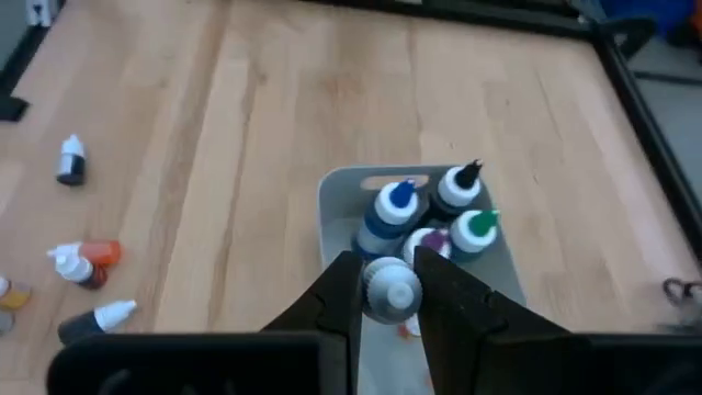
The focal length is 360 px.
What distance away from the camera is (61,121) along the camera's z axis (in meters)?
0.340

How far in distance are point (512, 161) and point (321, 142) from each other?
0.219m

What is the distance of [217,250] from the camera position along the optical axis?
0.307m

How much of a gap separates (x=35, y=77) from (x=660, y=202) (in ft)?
2.289

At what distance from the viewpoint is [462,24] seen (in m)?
0.511

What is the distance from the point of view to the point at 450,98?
0.439 m

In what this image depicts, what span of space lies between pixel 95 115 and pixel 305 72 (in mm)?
221

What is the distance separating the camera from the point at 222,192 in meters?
0.333

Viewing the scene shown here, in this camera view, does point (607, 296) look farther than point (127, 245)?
Yes

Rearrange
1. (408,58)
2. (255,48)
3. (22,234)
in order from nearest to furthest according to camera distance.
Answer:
(22,234), (255,48), (408,58)

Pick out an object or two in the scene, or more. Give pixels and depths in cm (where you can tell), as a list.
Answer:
- clear tray [333, 198]
- small white-capped dropper bottle [392, 292]: 8.8 cm

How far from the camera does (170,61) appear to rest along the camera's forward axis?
0.395 meters

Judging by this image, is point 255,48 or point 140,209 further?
point 255,48

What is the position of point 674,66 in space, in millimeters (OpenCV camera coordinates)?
(1794, -744, 1971)

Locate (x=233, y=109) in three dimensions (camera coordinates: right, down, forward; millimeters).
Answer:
(-128, -97, 379)

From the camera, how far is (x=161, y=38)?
0.409m

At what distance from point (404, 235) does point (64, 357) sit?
243mm

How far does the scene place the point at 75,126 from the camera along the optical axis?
34.0 cm
